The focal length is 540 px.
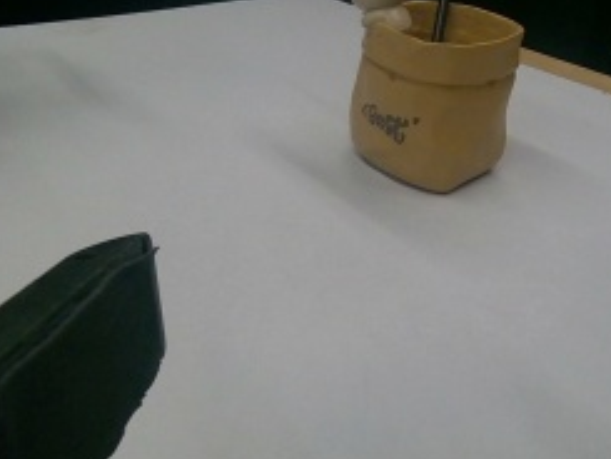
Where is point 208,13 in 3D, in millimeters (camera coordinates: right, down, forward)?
(-97, -218, 557)

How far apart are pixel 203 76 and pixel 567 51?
1367 mm

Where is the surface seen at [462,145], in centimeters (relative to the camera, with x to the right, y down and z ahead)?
(7.7, -4.1, 25.9)

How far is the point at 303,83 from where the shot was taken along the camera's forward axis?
1.326 feet

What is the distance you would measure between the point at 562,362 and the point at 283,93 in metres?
0.273

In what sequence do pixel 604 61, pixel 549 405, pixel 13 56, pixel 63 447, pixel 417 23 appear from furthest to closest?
pixel 604 61 → pixel 13 56 → pixel 417 23 → pixel 549 405 → pixel 63 447

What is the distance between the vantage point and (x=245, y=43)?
48.0cm

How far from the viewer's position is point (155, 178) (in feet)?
0.960

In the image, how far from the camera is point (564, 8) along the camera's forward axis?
1.392 m

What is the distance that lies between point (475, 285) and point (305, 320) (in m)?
0.071

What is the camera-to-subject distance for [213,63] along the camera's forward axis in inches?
17.29

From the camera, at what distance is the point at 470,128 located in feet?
0.833

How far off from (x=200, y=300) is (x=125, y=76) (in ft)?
0.858

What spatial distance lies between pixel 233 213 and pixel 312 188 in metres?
0.044

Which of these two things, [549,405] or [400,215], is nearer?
[549,405]

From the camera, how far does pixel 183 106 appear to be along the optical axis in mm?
372

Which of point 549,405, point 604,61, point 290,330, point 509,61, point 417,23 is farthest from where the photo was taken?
point 604,61

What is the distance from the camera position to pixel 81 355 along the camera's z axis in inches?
2.74

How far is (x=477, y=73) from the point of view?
0.771 ft

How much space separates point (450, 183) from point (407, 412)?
135mm

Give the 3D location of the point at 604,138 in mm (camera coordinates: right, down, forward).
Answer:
(192, -58, 325)

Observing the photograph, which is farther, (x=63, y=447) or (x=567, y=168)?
(x=567, y=168)

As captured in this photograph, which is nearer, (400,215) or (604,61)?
(400,215)
